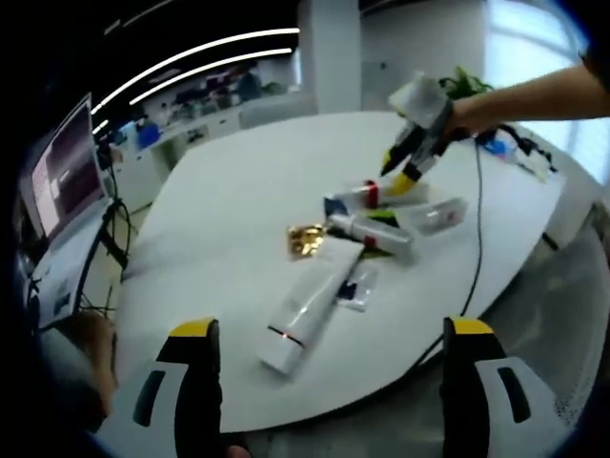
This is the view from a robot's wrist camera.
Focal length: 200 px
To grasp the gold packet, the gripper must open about 5 centimetres.
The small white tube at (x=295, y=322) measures 5 centimetres across.
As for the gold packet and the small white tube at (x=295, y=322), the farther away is the gold packet.
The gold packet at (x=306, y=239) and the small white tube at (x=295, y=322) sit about 14 centimetres from each other.
